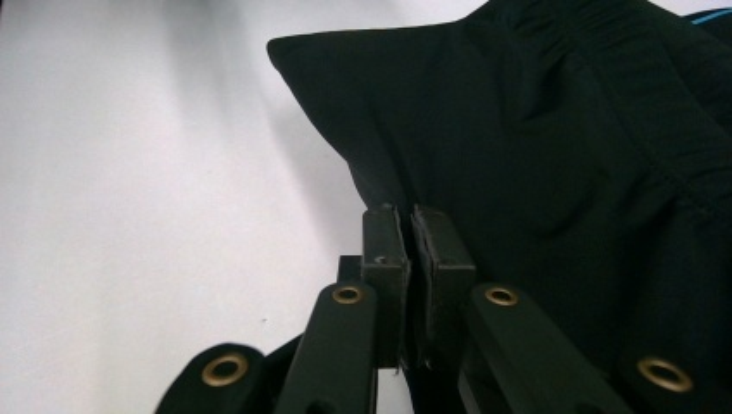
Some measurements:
The surface at (287, 313) has a depth from the camera of 136 millimetres.
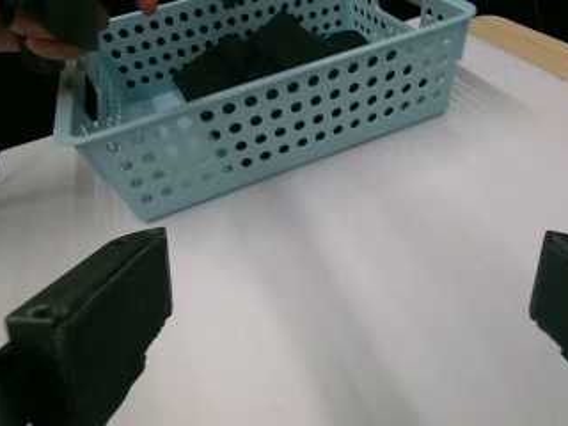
The surface at (98, 350) has a depth from the camera of 65 millimetres.
